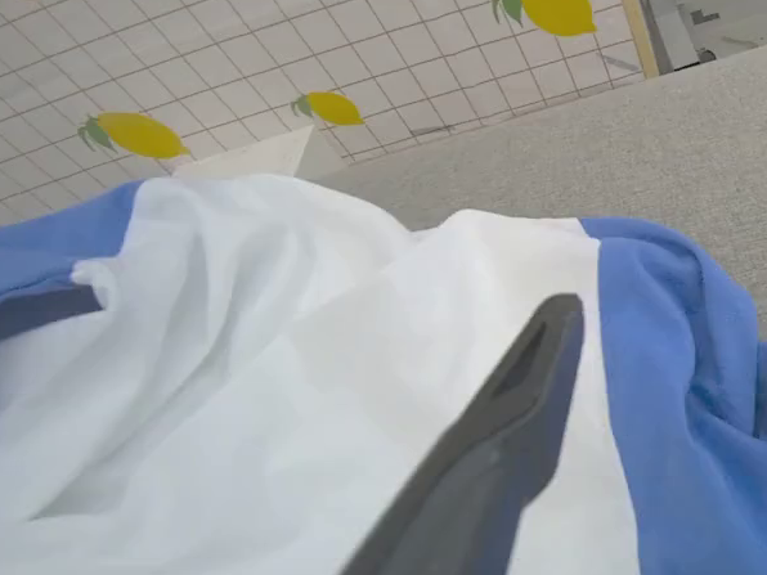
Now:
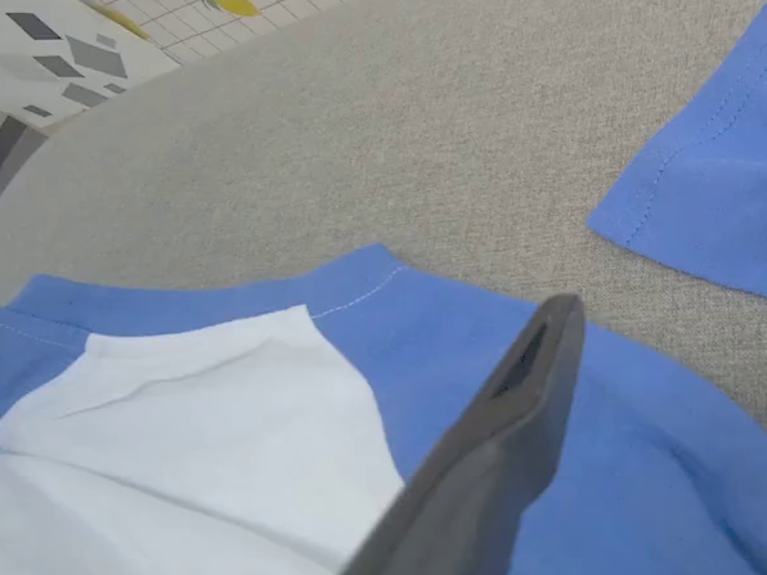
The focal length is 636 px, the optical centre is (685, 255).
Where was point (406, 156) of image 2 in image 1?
hidden
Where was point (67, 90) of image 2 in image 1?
out of view
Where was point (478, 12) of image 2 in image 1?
hidden
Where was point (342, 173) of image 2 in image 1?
hidden
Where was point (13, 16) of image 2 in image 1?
out of view
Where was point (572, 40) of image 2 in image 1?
hidden
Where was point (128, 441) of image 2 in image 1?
out of view
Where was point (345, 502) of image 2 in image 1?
out of view
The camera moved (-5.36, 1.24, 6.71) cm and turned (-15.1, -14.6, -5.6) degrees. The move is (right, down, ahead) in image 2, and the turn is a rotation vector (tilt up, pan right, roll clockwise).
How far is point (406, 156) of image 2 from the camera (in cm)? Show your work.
Same point in image 1: hidden, so can't triangulate
Depth ≈ 25.9 cm
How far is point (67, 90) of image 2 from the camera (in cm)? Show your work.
Same point in image 1: out of view, so can't triangulate
Depth ≈ 118.4 cm
